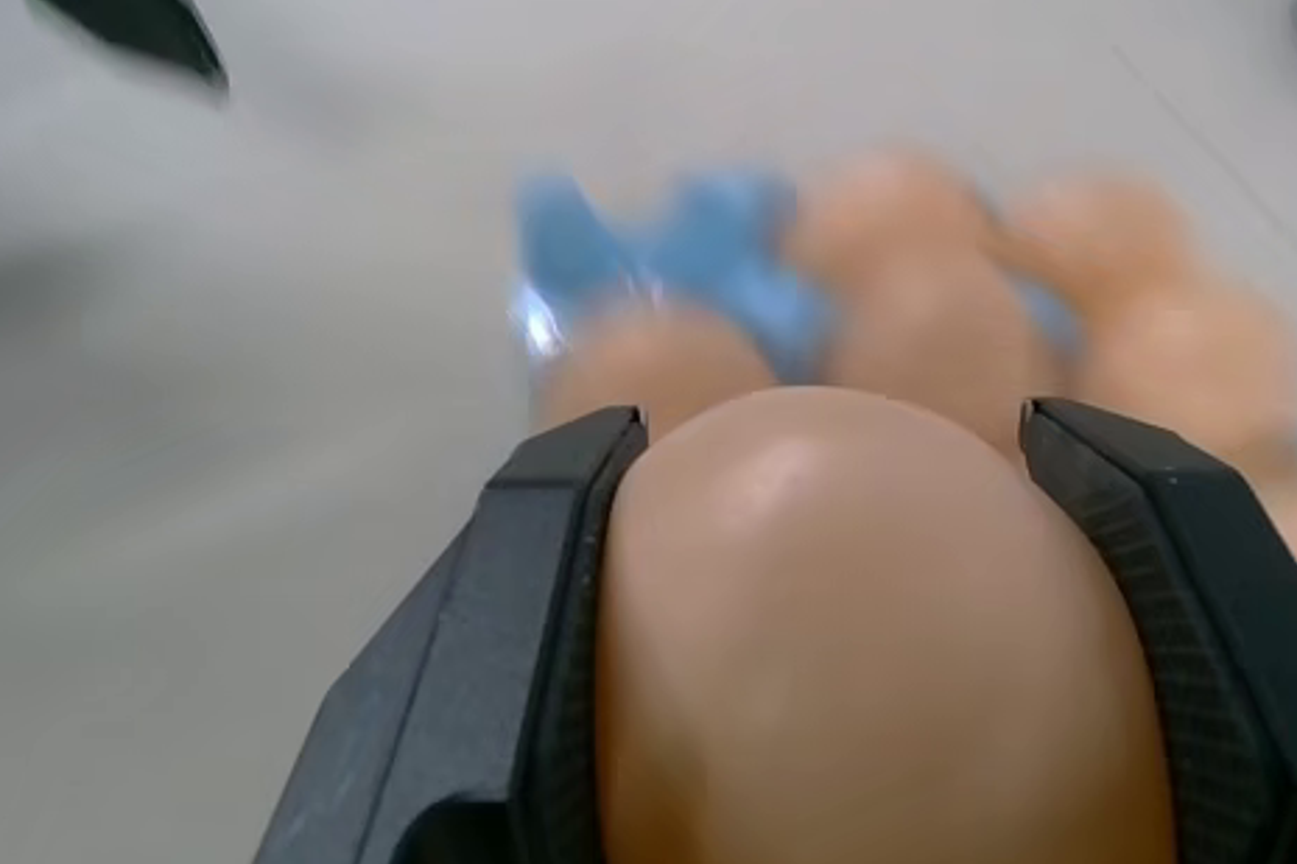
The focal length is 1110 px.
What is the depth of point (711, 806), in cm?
6.6
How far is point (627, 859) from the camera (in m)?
0.071
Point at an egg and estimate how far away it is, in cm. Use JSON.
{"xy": [887, 775], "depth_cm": 6.3}
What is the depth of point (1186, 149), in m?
0.365
